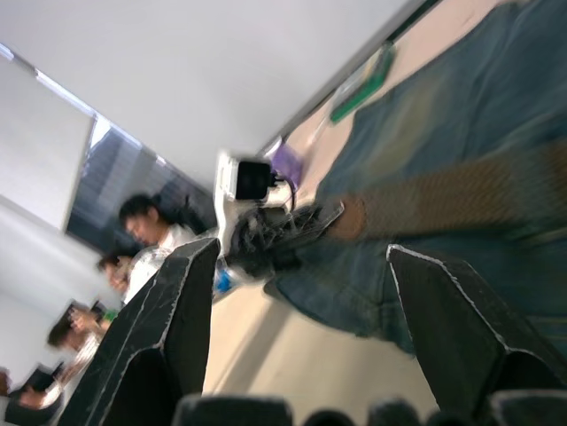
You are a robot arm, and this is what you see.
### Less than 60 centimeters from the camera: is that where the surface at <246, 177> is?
Yes

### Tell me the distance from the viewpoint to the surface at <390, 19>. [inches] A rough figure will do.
~30 inches

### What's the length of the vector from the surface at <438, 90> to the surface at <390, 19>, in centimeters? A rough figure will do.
~46 centimeters

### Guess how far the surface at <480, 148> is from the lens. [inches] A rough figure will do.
~10 inches

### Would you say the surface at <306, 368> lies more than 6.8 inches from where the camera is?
Yes

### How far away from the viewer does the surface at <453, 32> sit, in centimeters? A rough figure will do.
~47 centimeters

